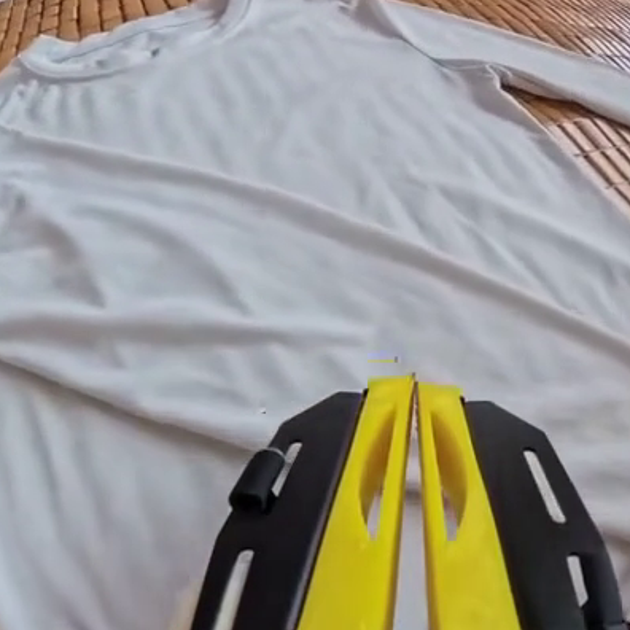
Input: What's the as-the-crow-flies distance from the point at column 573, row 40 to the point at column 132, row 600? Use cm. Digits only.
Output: 65.8
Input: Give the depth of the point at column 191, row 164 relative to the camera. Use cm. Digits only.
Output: 28.2
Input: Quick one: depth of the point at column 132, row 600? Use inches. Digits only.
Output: 6.4
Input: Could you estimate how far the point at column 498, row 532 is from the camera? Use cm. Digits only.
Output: 6.8
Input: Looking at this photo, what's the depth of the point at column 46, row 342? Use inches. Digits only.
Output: 8.6
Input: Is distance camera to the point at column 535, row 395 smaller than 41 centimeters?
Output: Yes.
